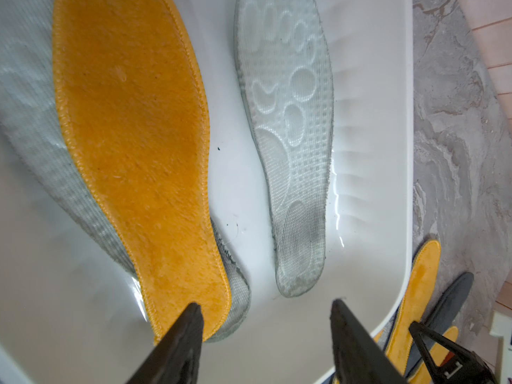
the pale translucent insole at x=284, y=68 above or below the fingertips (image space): above
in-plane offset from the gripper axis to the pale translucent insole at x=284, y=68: right by 1.3 centimetres, then up by 7.6 centimetres
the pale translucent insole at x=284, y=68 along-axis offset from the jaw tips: 13.9 centimetres
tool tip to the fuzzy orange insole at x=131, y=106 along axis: 7.0 centimetres
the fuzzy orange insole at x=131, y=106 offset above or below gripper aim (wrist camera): up by 6.2 centimetres
